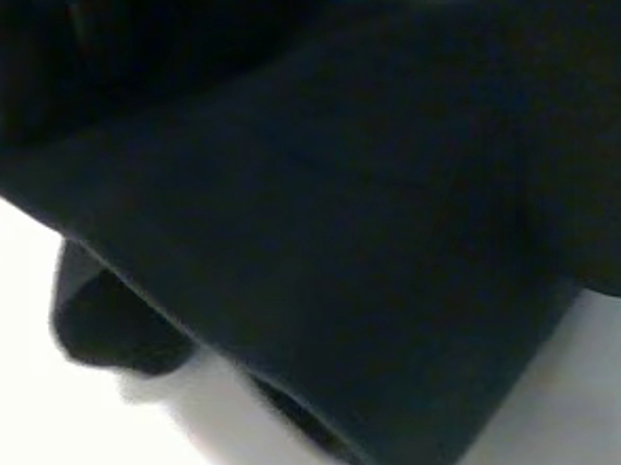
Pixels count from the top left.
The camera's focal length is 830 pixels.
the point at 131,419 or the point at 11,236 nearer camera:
point at 131,419
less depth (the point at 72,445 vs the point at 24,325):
point at 72,445
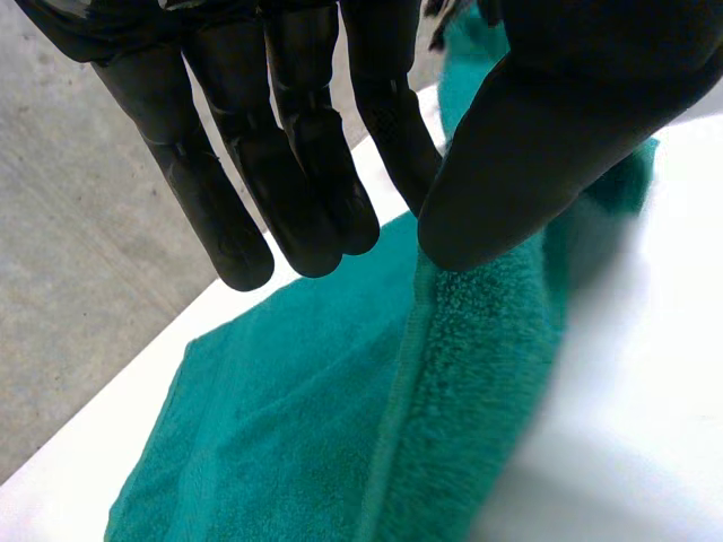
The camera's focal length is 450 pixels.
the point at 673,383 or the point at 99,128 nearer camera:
point at 673,383
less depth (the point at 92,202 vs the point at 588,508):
point at 588,508
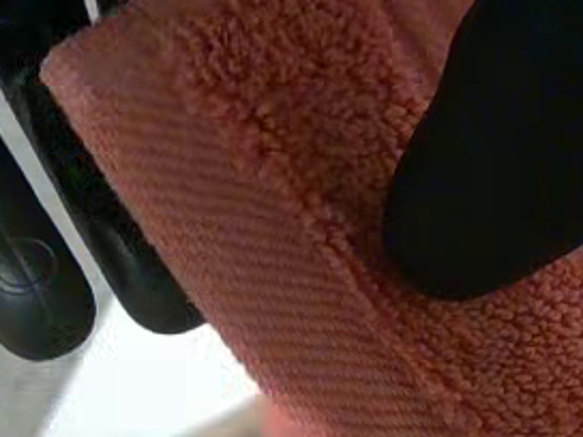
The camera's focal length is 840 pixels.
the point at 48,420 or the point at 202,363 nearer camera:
point at 202,363
